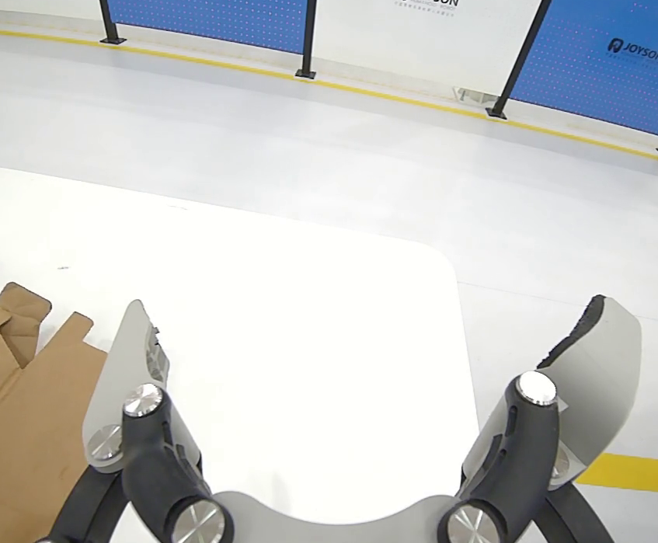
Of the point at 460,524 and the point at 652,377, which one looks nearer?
the point at 460,524

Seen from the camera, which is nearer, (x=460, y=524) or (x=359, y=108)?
(x=460, y=524)

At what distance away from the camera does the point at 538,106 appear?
102.29 inches

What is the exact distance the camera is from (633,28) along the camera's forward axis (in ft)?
6.863

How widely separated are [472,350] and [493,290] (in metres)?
0.313

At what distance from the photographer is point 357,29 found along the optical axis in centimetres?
237.0

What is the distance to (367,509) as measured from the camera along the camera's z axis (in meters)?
0.270

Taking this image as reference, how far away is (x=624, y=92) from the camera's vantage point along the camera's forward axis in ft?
7.690

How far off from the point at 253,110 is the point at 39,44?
160.2cm

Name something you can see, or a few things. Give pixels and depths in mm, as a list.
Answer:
- table (310, 341): 368 mm

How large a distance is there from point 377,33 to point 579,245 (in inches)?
70.34

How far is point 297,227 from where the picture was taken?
1.585 ft

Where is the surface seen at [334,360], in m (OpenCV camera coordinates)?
(0.000, 0.087, 0.355)

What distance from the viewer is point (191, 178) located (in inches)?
65.47

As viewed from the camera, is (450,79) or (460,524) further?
(450,79)

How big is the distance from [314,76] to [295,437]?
2715 mm

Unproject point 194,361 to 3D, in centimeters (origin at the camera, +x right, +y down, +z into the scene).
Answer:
(-12.3, 8.3, 34.2)

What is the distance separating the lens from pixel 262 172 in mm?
1749
